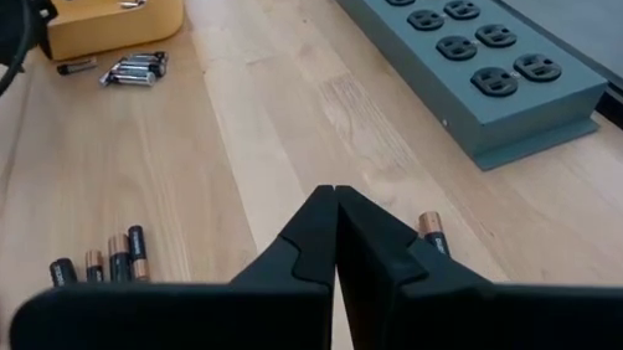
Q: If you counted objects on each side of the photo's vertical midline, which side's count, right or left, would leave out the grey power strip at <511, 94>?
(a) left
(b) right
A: a
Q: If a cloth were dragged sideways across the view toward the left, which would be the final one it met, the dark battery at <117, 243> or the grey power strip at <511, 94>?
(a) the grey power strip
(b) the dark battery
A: b
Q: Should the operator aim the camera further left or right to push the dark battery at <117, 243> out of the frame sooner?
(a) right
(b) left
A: a
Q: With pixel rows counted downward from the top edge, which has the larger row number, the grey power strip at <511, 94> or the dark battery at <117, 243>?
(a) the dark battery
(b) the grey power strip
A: a
